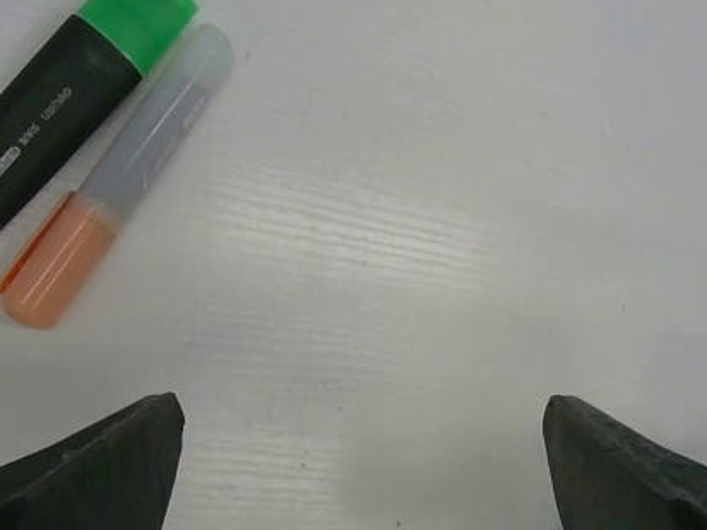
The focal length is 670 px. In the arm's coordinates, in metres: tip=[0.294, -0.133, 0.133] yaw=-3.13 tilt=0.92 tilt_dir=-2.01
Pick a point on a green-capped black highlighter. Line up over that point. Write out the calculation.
Green-capped black highlighter: at (139, 11)
Spot straight below the gripper: (216, 351)
Error right in the image ≈ -0.027 m
Error up in the image ≈ 0.115 m
Image right, in the arm's axes = (cos(yaw), sin(yaw)) = (cos(-3.13), sin(-3.13)) = (-1.000, -0.012)
Image up, in the arm's axes = (-sin(yaw), cos(yaw)) = (0.012, -1.000)
Move = error right · image right + error up · image up = -0.027 · (-1.000, -0.012) + 0.115 · (0.012, -1.000) = (0.028, -0.115) m
New position = tip + move = (0.294, -0.133) + (0.028, -0.115) = (0.322, -0.248) m
Distance to move = √(0.028² + (-0.115)²) = 0.118 m
Lined up before moving (within 0.02 m)? 0.118 ≥ 0.02, so no
